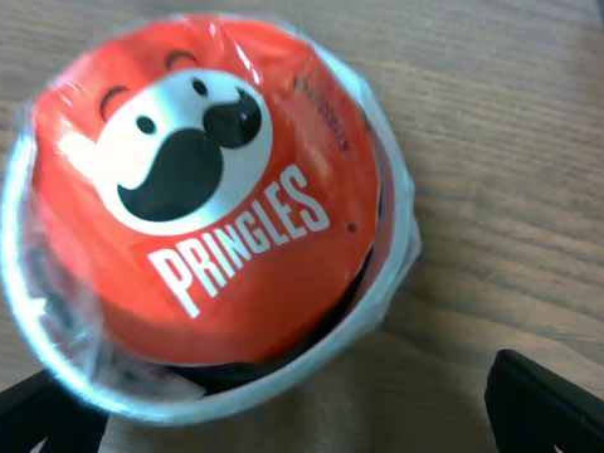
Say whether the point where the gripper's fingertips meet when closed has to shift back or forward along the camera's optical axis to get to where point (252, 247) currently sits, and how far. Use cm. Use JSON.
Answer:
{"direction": "back", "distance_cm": 2.5}

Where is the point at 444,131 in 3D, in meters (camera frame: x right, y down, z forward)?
(0.069, -0.046, 0.198)

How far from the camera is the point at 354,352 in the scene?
15.7 cm

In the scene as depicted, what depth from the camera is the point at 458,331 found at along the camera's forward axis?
165mm

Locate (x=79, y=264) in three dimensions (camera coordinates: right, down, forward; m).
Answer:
(-0.036, 0.006, 0.066)

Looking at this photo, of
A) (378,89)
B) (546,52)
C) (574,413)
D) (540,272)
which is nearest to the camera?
(574,413)

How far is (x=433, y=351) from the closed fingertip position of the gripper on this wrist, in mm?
86

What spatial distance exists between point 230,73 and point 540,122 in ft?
0.613

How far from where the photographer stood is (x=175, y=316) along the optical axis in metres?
0.066

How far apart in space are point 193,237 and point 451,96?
0.179m

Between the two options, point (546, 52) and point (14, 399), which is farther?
point (546, 52)

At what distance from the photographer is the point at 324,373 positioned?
154mm

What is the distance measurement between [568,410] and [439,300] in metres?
0.103

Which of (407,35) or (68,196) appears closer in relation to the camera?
(68,196)

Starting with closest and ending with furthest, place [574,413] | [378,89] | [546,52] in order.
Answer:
1. [574,413]
2. [378,89]
3. [546,52]

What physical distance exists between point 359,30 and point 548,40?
0.107 metres

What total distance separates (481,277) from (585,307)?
0.047 metres

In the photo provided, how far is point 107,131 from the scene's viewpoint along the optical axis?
7.1 centimetres

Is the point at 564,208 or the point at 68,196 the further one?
the point at 564,208

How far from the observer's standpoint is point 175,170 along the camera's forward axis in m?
0.072

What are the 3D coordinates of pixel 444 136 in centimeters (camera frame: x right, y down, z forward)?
(6.9, -4.3, 19.7)

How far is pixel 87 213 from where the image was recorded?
0.068 meters

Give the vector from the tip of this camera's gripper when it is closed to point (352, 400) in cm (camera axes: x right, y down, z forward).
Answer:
(2.1, 3.1, 5.6)

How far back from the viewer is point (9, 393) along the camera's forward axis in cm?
7.1

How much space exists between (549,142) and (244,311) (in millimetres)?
196

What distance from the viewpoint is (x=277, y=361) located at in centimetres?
6.9

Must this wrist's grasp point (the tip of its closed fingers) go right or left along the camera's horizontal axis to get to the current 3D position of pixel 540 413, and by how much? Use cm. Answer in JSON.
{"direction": "right", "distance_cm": 4.5}
